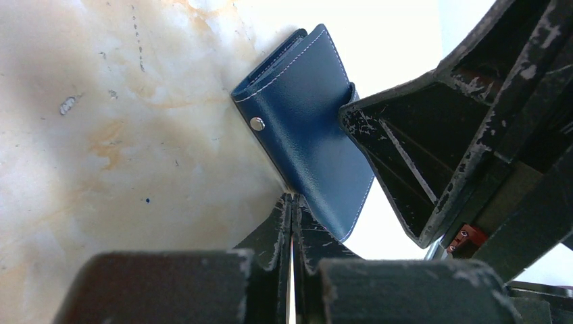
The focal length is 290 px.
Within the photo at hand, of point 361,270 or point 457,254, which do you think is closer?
point 361,270

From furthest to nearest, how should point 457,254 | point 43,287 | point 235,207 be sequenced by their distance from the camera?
1. point 235,207
2. point 457,254
3. point 43,287

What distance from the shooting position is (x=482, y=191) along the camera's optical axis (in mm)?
95

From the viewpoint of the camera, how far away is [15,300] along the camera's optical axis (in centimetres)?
7.2

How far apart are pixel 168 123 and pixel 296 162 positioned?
0.061 m

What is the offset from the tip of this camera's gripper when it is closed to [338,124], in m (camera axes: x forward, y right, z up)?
(0.014, 0.026, 0.040)

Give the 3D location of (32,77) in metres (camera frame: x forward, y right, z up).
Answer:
(0.076, -0.068, 0.022)

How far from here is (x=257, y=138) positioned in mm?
136

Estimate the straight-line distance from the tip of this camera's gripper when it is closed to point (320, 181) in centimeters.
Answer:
1.8

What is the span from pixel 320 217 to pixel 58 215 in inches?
4.38

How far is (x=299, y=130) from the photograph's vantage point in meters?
0.142

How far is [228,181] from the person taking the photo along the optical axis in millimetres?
125

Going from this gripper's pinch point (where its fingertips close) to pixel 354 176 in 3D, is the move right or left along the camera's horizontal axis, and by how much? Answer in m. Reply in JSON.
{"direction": "right", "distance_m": 0.039}

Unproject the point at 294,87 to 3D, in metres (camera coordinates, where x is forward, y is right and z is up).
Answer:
(0.139, 0.001, 0.036)

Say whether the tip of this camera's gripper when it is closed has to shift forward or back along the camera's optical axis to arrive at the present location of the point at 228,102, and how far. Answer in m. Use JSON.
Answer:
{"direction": "back", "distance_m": 0.023}

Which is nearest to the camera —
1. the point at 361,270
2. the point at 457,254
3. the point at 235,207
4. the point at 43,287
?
the point at 361,270

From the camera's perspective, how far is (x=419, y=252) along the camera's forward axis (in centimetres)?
33.8

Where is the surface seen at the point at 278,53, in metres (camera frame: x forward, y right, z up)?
(0.149, -0.007, 0.056)

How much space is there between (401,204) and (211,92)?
0.093 m

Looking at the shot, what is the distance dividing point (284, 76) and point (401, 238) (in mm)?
226

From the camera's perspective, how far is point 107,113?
90 millimetres

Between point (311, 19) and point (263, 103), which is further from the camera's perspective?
point (311, 19)

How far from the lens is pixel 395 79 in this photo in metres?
0.294

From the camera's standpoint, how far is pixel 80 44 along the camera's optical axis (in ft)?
0.278

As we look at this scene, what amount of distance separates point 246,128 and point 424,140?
7.6 cm

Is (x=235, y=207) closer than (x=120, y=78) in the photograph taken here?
No
